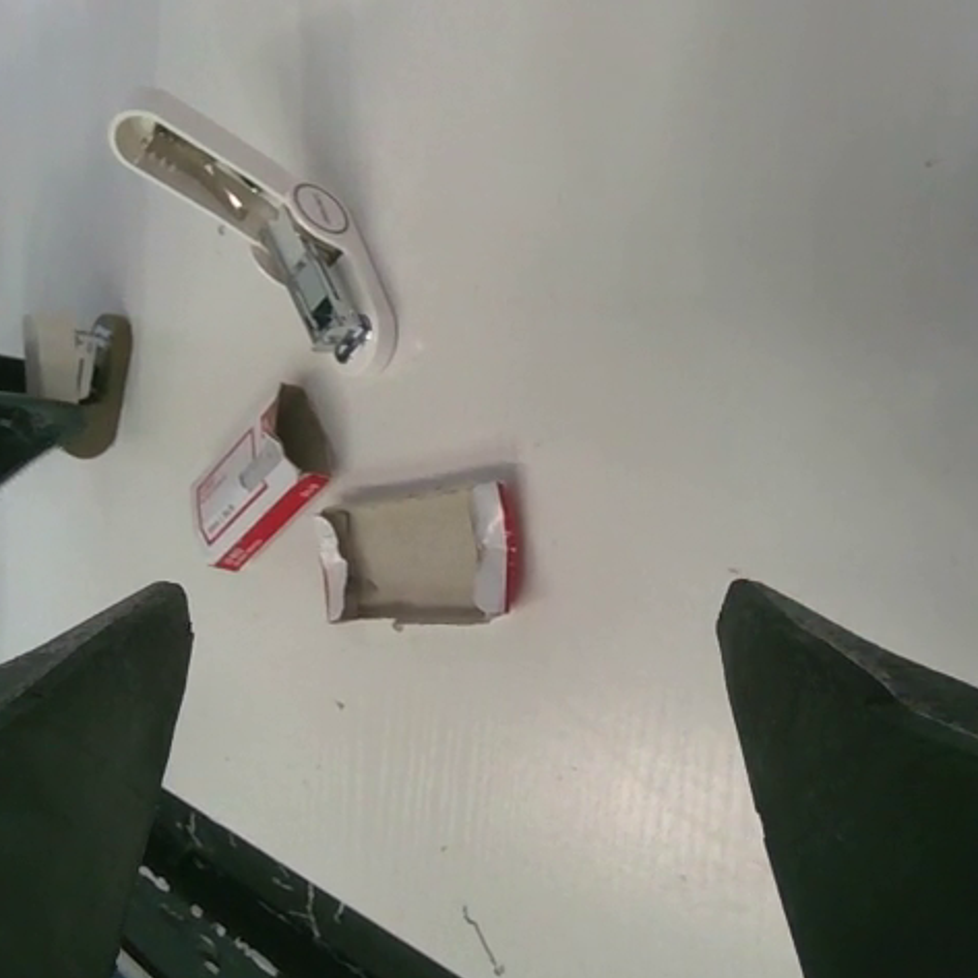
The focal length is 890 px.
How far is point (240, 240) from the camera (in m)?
0.345
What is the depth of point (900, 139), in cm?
18.2
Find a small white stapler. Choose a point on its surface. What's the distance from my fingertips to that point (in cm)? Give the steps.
Where the fingertips would meet: at (453, 599), depth ≈ 14.9 cm
Small white stapler: at (174, 145), depth ≈ 27.3 cm
Forward = object depth − fingertip depth = 27.3 − 14.9 = 12.4 cm
Right of the fingertips ≈ -8.8 cm
Down from the fingertips ≈ -12.6 cm
Distance = √(forward² + right² + down²) = √(12.4² + (-8.8)² + (-12.6)²) = 19.7 cm
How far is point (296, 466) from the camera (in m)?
0.302
